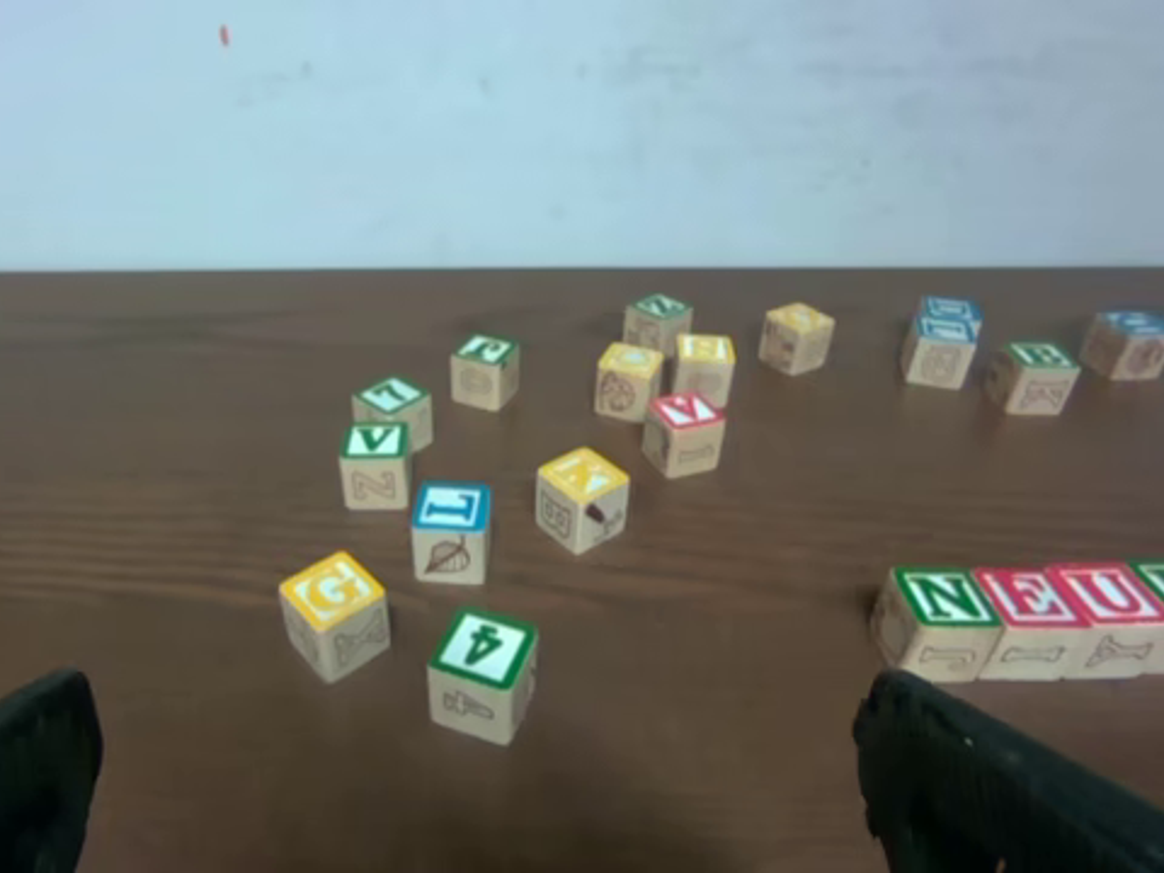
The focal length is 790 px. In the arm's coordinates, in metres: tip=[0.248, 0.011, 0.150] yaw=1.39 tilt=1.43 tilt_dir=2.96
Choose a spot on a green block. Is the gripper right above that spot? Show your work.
Green block: pixel (486, 672)
Where the gripper would land: below the image
Error right in the image ≈ 0.005 m
Error up in the image ≈ 0.113 m
Image right, in the arm's axes = (cos(yaw), sin(yaw)) = (cos(1.39), sin(1.39)) = (0.180, 0.984)
Image up, in the arm's axes = (-sin(yaw), cos(yaw)) = (-0.984, 0.180)
Move = error right * image right + error up * image up = 0.005 * (0.180, 0.984) + 0.113 * (-0.984, 0.180) = (-0.110, 0.025) m
Target = tip + move = (0.248, 0.011) + (-0.110, 0.025) = (0.138, 0.036) m
Length of the move = sqrt((-0.110)^2 + 0.025^2) = 0.113 m
Lined up (within 0.02 m)? 0.113 >= 0.02, so no
